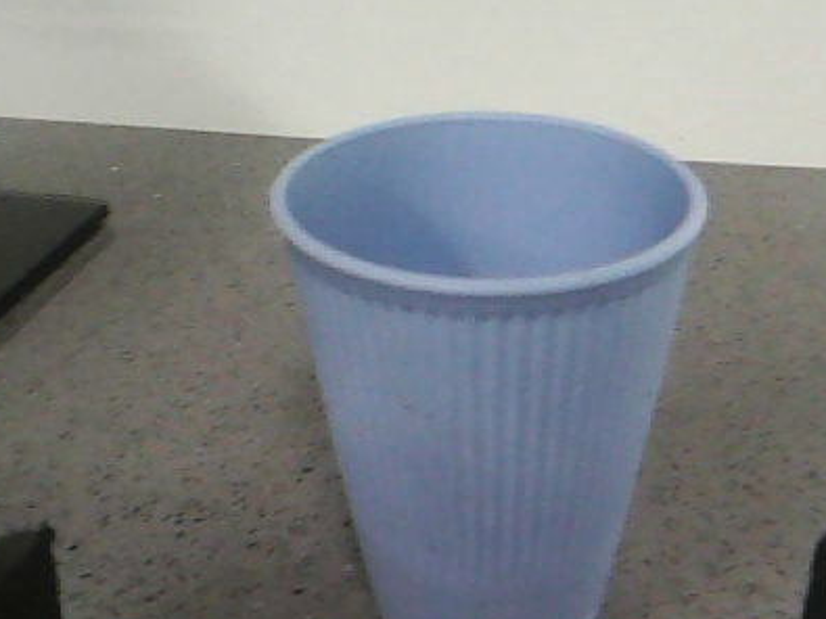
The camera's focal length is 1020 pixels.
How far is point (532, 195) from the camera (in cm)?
22.9
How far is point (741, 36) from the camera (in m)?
0.447
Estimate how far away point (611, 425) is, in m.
0.187
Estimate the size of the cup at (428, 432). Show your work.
Physical size: about 11.5 cm
Opposite edges: (381, 611), (513, 116)
Size in pixels = sqrt((513 - 381)^2 + (611 - 116)^2) = 512 px
